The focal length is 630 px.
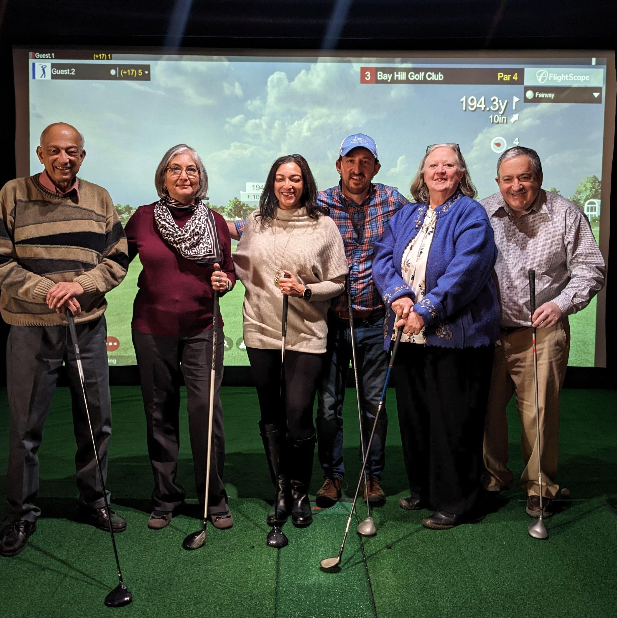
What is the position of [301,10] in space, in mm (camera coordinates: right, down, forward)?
(-60, -2552, 5345)

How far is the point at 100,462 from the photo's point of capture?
8.80ft

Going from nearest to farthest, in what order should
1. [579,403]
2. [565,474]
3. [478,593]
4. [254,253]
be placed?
[478,593] < [254,253] < [565,474] < [579,403]

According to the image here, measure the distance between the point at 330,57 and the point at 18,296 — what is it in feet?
12.8

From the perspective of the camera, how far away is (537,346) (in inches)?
112

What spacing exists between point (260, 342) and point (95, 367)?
2.32ft

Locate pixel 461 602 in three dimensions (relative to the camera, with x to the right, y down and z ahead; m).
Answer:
(0.52, 1.00, 2.15)

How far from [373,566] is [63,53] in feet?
16.5

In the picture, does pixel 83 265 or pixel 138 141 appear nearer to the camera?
pixel 83 265

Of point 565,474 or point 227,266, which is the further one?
point 565,474

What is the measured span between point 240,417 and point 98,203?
257 centimetres

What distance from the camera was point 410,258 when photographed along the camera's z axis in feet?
8.87

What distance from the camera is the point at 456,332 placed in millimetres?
2576

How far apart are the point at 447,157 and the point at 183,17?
12.3 feet

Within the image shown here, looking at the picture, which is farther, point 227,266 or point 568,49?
point 568,49

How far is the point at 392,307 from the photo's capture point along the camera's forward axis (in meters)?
2.61

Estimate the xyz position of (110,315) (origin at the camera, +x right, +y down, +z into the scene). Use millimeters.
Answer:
(-1798, 61, 5685)

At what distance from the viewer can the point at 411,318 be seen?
2.54m

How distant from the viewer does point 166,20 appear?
5.40 metres

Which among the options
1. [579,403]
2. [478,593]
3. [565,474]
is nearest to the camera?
[478,593]

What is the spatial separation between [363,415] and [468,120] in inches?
135

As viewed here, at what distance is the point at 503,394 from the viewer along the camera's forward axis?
120 inches

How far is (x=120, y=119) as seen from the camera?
5.51 m
